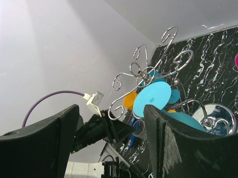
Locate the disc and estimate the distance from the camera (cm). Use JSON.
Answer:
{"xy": [152, 98], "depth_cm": 25.2}

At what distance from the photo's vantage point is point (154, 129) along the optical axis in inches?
4.32

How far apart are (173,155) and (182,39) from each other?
86.7 centimetres

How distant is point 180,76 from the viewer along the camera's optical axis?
698 mm

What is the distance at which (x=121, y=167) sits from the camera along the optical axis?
0.711 m

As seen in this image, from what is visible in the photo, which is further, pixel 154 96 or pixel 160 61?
pixel 160 61

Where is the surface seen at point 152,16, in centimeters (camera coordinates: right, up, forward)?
(18.1, 40.3, 78.7)

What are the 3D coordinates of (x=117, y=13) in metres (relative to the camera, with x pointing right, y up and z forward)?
(-0.007, 0.468, 0.883)

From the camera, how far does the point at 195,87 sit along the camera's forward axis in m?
0.598

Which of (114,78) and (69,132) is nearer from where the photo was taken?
(69,132)

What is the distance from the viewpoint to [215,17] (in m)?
0.621

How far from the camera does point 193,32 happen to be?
0.744 metres

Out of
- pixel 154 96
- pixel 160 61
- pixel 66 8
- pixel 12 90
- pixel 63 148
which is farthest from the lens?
pixel 160 61

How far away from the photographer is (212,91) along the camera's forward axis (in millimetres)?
533

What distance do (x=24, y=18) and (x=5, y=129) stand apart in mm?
533

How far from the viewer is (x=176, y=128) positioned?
8.1 centimetres

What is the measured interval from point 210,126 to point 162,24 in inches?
23.65

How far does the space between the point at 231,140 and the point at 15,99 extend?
2.758 ft
